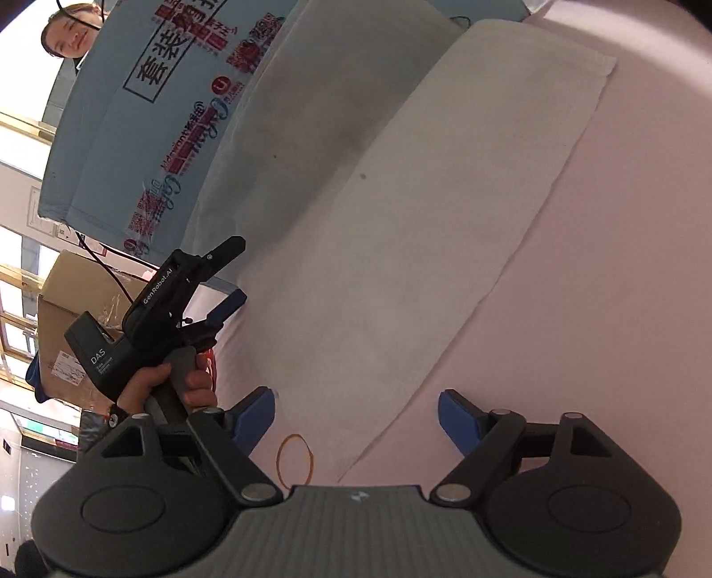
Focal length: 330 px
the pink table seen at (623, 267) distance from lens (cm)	11.5
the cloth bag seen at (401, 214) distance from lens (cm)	23.0
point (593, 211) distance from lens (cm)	13.0
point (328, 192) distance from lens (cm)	31.4
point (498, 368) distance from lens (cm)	14.8
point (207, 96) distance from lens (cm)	21.6
